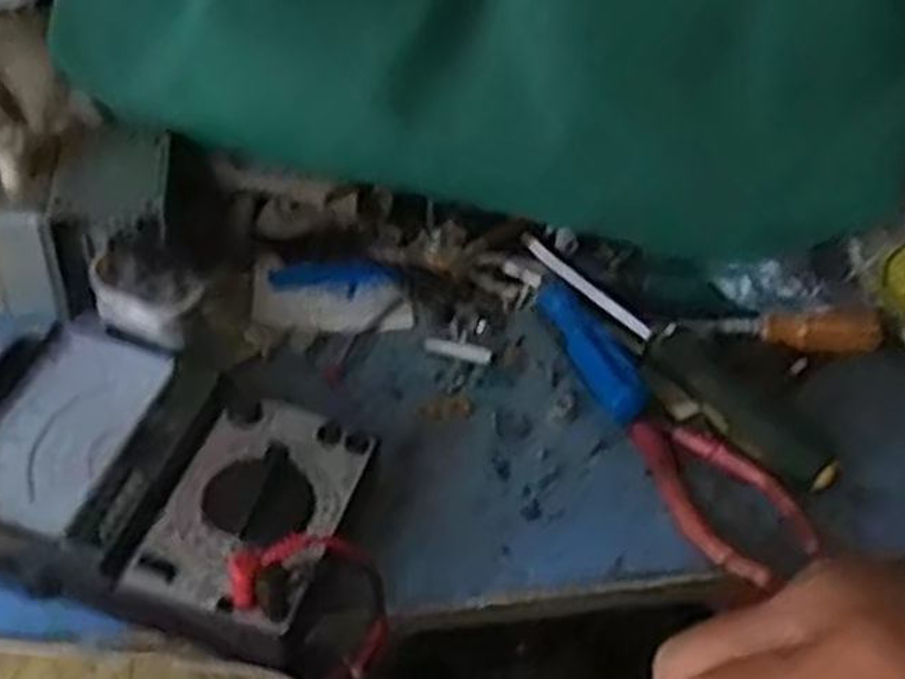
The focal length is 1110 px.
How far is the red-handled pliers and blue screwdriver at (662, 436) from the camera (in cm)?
53.8
